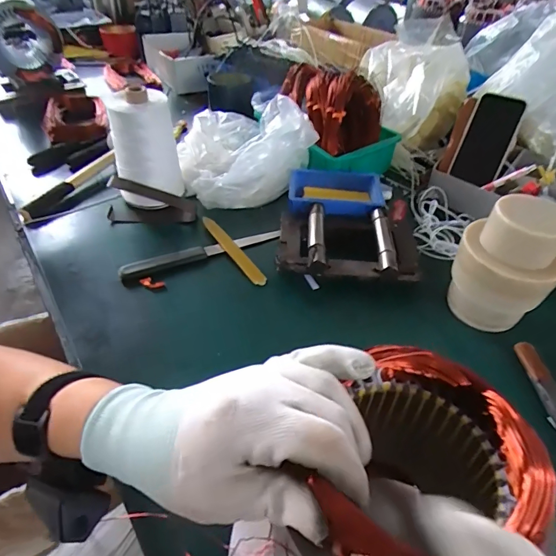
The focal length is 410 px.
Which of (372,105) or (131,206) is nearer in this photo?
(131,206)

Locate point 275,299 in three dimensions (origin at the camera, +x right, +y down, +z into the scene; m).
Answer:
(-0.004, 0.030, 0.575)

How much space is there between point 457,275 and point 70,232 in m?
0.58

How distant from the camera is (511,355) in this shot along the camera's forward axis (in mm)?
497

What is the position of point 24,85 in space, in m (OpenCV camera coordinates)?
(-0.613, -0.465, 0.988)

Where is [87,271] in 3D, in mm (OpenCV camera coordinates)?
(-272, -9, 586)

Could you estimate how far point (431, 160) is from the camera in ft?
2.60

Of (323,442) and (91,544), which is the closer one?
(323,442)

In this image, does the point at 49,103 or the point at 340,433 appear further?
the point at 49,103

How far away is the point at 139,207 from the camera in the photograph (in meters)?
0.69

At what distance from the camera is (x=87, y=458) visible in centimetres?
24.4

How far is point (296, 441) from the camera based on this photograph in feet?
0.64

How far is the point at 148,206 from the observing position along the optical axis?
686mm

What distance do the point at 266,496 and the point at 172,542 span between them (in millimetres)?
184

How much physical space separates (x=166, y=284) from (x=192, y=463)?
38.5cm

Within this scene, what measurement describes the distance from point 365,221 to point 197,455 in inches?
19.47

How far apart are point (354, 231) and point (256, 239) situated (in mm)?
152

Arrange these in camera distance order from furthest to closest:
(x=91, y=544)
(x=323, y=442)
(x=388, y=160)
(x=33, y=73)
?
(x=33, y=73)
(x=388, y=160)
(x=91, y=544)
(x=323, y=442)

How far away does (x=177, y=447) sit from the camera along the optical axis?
20.9 centimetres

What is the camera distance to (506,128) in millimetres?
653

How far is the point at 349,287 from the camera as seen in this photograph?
556 mm

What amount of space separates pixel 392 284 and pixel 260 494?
383 mm

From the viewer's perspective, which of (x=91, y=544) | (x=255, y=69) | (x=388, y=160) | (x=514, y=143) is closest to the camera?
(x=91, y=544)
